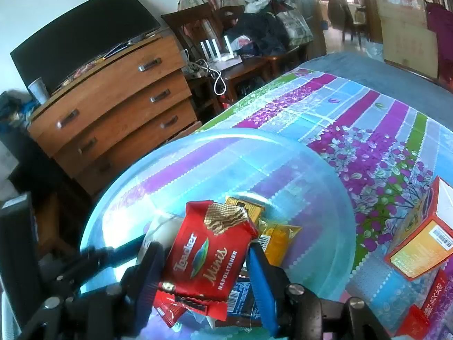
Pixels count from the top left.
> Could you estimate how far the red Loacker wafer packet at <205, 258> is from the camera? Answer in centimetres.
Depth: 11.0 cm.
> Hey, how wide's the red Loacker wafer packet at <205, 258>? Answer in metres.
Approximately 0.038 m.
